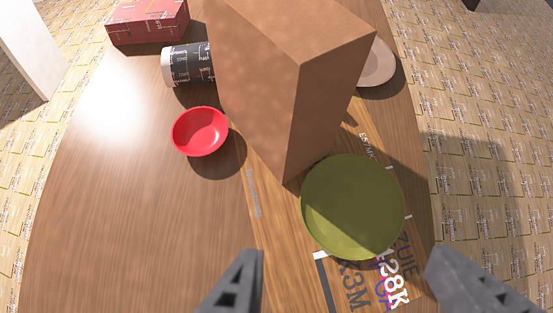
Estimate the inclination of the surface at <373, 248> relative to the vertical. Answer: around 67°
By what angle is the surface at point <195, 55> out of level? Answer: around 27°
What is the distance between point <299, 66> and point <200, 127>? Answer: around 26.2 cm
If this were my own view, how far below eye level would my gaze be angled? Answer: around 63°
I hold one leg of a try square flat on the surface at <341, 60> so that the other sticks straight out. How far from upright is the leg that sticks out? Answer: around 90°
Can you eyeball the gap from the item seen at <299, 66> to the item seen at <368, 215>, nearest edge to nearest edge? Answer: around 0.6 cm
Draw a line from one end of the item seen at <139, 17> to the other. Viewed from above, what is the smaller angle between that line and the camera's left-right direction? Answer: around 2°
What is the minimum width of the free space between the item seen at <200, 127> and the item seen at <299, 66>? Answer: around 1.0 cm
